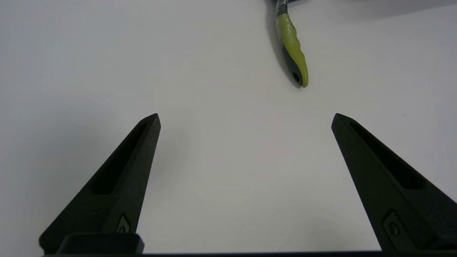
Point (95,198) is 0.249 m above the table.
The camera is 0.325 m above the table.
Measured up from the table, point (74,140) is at 0.000 m.
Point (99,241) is 0.262 m above the table.
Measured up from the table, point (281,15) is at 0.033 m.
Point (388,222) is 0.244 m above the table.
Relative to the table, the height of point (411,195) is 0.255 m.
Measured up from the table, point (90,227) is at 0.256 m.
